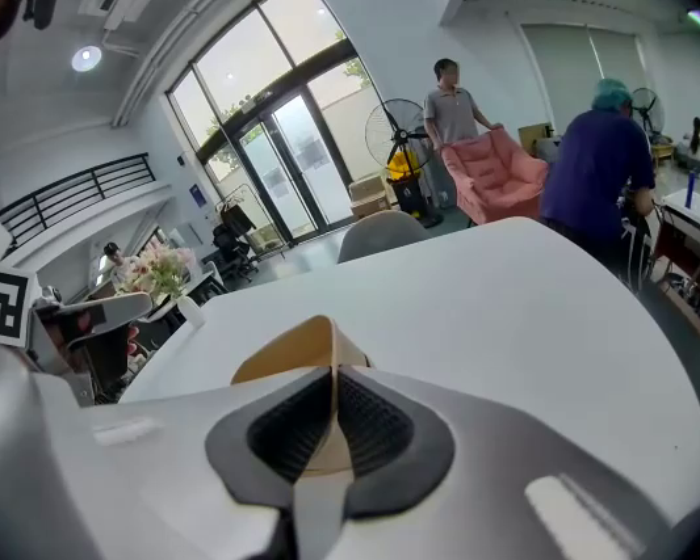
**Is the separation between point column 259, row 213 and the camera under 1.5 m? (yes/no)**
no

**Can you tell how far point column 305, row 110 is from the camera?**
about 2.45 m

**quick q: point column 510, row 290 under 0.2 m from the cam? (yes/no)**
no

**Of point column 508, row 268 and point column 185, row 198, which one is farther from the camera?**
point column 185, row 198

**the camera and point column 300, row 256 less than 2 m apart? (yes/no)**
no

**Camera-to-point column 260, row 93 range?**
about 2.24 m

